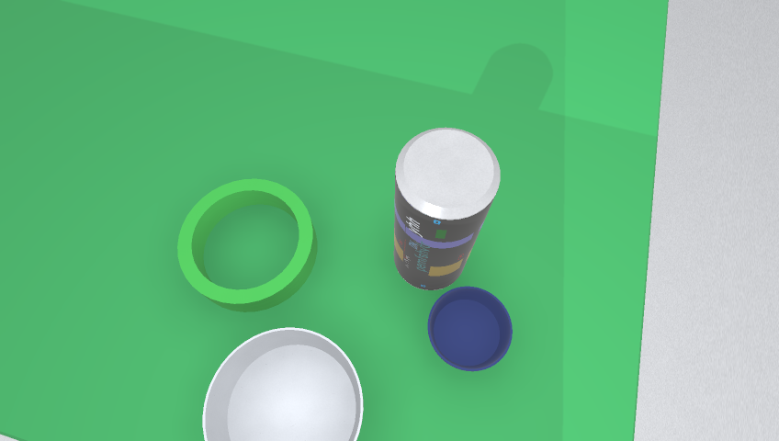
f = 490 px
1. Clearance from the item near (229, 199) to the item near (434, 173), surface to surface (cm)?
about 6 cm
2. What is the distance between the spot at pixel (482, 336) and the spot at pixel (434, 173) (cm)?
about 15 cm
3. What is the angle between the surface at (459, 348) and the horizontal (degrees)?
about 0 deg
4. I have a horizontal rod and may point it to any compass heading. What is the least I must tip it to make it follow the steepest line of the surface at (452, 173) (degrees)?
about 0 deg
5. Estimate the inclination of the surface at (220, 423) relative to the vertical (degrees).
about 13 deg
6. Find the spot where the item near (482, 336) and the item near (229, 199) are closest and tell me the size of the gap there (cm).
about 9 cm
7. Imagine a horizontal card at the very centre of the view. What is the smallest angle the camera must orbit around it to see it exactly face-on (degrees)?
about 24 deg
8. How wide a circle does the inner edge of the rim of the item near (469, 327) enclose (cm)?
about 5 cm
